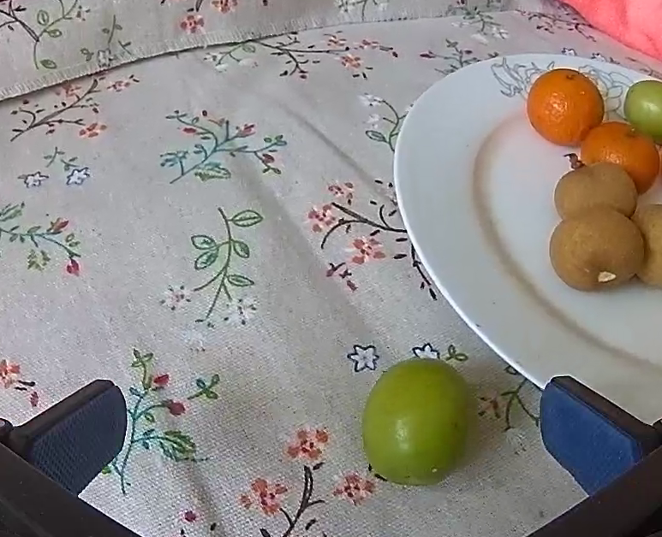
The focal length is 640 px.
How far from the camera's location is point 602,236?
7.39 inches

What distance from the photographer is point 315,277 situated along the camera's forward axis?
0.206 metres

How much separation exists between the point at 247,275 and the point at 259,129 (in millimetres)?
73

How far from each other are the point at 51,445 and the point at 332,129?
6.98 inches

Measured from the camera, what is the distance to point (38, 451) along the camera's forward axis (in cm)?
10.1

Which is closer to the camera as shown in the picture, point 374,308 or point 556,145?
point 374,308

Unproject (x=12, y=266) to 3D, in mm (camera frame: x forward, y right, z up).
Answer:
(200, -109, 0)

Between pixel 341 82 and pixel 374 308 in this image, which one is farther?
pixel 341 82

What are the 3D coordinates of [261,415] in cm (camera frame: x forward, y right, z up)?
(17.6, -1.9, -4.1)

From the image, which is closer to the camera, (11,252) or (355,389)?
(355,389)

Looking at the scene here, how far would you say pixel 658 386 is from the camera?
0.172 m

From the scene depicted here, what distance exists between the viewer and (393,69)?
28.6 centimetres

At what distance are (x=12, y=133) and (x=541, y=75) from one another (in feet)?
0.742

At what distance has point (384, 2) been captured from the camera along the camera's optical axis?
31.8cm

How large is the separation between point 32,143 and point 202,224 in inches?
3.68

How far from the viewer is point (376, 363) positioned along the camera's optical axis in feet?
0.613

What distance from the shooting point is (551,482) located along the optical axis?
0.165 metres

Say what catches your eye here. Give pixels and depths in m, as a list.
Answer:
- white plate [445, 187]: 0.219 m
- loose green fruit [415, 433]: 0.150 m
